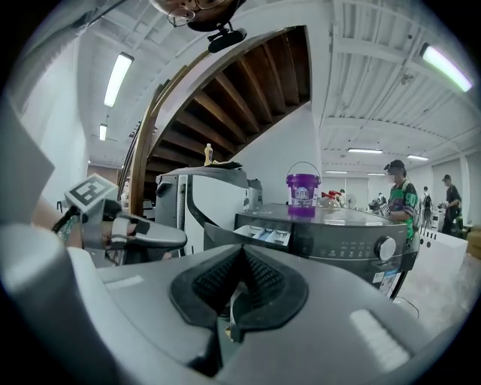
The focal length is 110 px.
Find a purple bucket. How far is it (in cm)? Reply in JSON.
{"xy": [303, 186], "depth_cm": 47.1}
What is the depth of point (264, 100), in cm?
128.0
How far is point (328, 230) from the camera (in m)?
0.25
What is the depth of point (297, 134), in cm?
157.8
